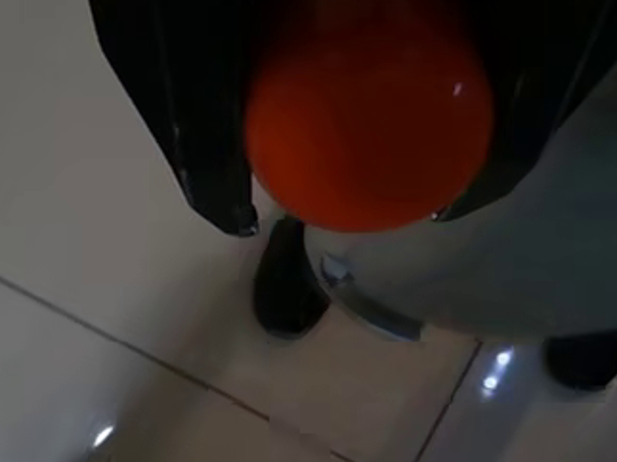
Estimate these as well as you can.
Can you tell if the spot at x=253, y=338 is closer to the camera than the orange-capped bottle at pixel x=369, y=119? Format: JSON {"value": false}
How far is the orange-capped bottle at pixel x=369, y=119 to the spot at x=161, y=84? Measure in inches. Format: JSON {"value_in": 0.8}
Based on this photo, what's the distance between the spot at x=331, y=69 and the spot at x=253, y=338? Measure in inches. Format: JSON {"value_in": 20.4}
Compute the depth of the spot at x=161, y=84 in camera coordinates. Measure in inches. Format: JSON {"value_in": 2.9}
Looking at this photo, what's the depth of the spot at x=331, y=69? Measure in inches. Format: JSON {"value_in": 2.9}
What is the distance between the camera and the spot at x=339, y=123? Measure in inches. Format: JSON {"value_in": 2.9}
